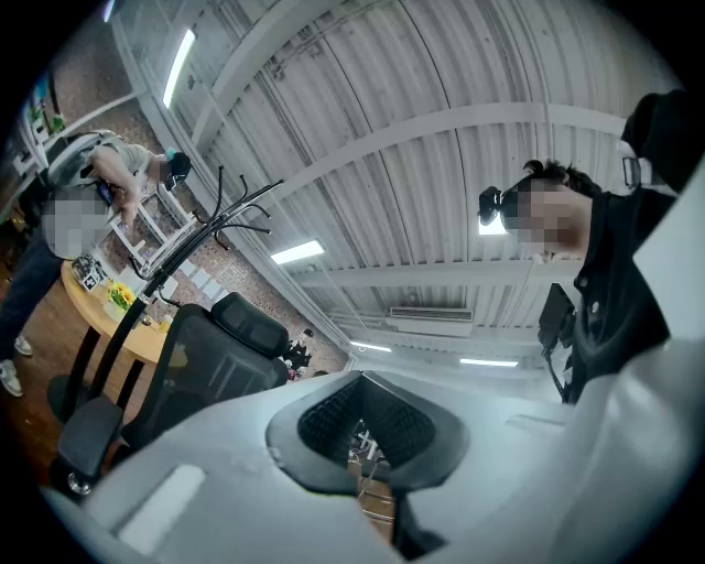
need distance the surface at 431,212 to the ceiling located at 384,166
~0.62 m
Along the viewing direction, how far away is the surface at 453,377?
Somewhere near 2.88 m.
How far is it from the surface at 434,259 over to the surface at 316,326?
2.70 m
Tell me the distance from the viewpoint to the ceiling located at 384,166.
The ceiling located at 384,166 sits about 1.33 m away.
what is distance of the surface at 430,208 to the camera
Around 1.46 m.
